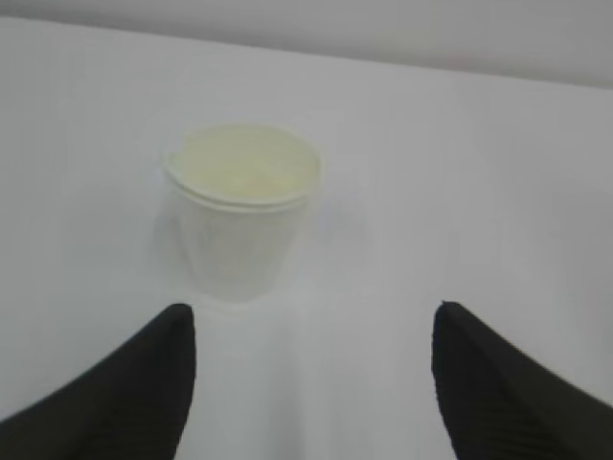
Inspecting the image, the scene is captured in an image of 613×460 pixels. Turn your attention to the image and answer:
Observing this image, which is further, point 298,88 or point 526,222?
point 298,88

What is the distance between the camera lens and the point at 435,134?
427 mm

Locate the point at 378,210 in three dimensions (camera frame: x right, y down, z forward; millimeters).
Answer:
(52, -3, 340)

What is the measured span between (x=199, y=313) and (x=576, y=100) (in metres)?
0.473

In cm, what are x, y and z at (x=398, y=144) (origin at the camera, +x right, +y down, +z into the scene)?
(8.0, -6.1, 40.8)

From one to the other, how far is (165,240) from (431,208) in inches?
7.50

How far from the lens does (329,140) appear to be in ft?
1.304

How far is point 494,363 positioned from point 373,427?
159mm

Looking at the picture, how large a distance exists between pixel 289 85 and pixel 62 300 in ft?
0.947

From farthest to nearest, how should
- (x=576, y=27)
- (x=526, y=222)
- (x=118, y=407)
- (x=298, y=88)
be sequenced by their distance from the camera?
1. (x=576, y=27)
2. (x=298, y=88)
3. (x=526, y=222)
4. (x=118, y=407)

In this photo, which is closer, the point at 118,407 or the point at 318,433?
the point at 118,407

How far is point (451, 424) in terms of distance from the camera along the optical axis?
10.2 centimetres

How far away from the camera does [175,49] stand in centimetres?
47.8

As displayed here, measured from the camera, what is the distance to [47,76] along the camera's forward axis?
408mm

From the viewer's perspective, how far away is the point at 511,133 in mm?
446

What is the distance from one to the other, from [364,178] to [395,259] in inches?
3.23

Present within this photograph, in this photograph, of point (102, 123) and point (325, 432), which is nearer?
point (325, 432)

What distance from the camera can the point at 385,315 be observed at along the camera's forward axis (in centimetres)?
27.3

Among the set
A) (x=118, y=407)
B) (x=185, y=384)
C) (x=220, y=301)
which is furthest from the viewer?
(x=220, y=301)

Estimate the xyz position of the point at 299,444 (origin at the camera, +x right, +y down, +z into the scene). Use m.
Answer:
(-0.003, 0.104, 0.215)

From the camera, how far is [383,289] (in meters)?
0.287

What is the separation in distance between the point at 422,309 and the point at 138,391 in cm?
22.3

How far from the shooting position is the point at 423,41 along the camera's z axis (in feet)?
1.853
